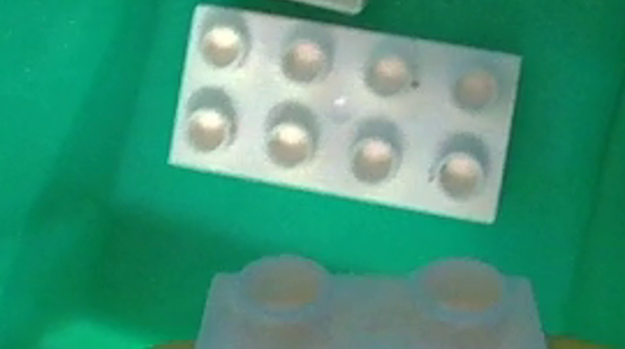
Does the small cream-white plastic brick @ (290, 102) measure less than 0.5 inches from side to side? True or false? false
